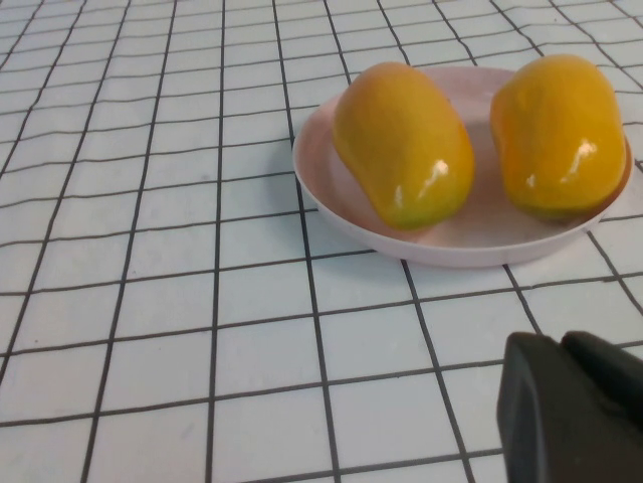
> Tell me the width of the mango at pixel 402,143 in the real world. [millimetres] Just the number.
61
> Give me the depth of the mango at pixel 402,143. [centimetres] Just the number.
30
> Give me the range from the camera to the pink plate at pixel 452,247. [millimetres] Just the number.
305
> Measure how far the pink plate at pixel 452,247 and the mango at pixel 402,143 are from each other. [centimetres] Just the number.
6
